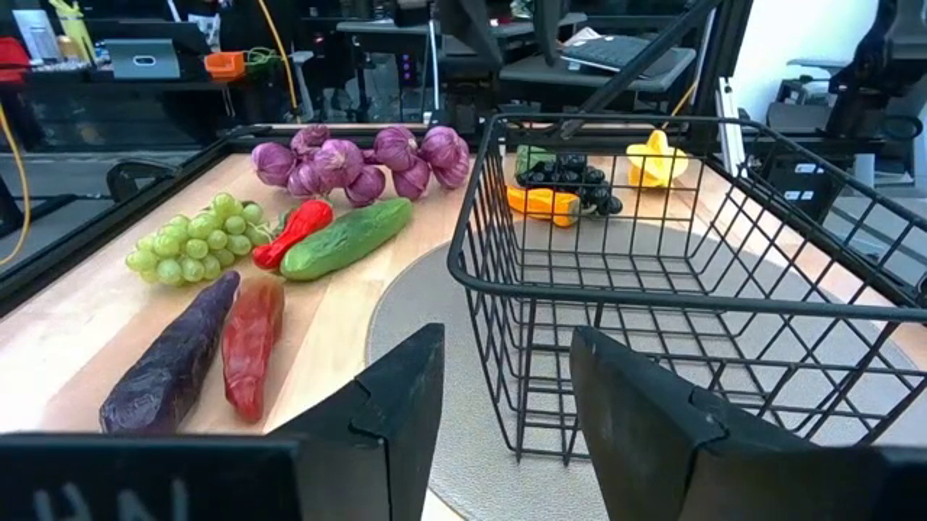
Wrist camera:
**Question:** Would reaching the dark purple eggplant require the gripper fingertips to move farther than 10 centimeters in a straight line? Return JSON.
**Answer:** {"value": true}

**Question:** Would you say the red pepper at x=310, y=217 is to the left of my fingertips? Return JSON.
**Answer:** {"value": true}

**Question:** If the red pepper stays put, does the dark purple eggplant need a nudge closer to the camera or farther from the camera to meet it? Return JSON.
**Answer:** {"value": "farther"}

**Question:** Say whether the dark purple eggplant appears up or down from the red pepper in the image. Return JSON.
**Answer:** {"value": "down"}

